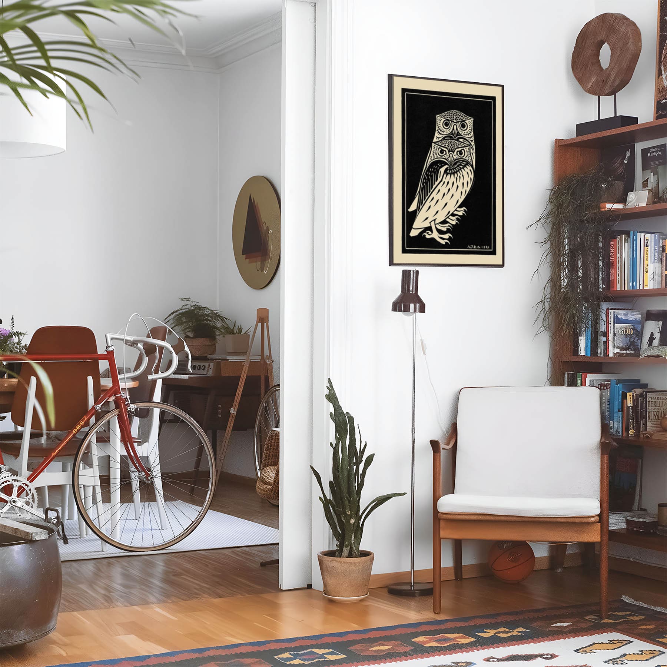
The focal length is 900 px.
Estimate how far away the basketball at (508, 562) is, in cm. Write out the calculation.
Opposite edges: (488, 562), (535, 562)
Physical size ≈ 18.9 cm
Size in pixels = 535 − 488 = 47 px
Distance = focal length × physical size / size in pixels = 900 × 18.9 / 47 = 361.9 cm
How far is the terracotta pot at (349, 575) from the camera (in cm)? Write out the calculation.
Opposite edges: (317, 558), (374, 558)
Physical size ≈ 21.0 cm
Size in pixels = 374 − 317 = 57 px
Distance = focal length × physical size / size in pixels = 900 × 21.0 / 57 = 331.6 cm
